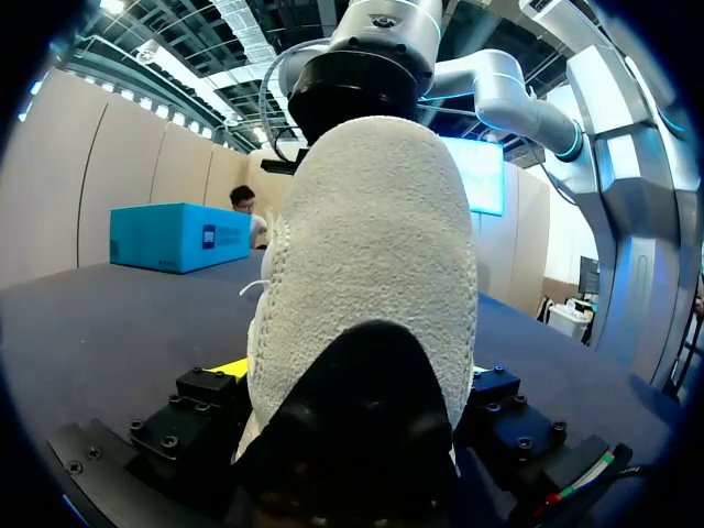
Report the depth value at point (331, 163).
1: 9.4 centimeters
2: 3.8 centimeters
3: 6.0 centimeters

3

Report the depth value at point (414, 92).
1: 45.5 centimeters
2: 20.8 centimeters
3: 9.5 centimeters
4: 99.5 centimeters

3

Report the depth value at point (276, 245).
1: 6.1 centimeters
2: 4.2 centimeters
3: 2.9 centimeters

1

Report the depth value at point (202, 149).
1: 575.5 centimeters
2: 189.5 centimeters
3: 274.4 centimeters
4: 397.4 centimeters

2

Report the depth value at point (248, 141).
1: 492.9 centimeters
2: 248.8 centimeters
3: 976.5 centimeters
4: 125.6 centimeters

1

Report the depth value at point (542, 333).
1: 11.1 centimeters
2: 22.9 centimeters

2

